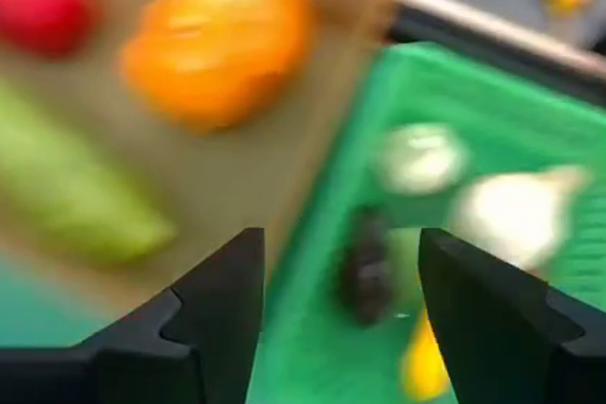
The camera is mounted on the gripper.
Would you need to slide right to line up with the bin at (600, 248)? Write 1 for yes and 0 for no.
1
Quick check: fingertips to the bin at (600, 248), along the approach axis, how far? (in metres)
The approach depth from the fingertips to the bin at (600, 248) is about 0.068 meters.
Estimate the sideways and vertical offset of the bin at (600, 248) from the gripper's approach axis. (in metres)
In the gripper's frame, pointing the fingers straight at the bin at (600, 248) calls for a shift of 0.106 meters to the right and 0.038 meters down.
